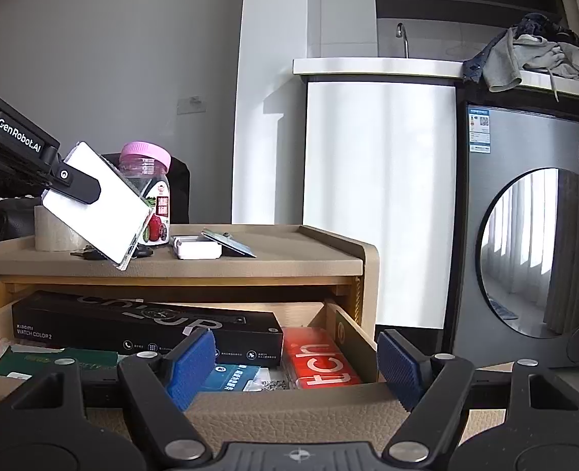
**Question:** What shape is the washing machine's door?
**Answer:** Round

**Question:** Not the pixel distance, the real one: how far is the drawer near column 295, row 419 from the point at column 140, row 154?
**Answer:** about 0.383 m

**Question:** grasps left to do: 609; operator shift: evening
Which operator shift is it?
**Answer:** The evening shift

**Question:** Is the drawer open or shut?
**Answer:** It is open

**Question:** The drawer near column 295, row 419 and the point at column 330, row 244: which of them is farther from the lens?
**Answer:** the point at column 330, row 244

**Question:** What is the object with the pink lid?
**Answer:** It is a clear jar with a label.

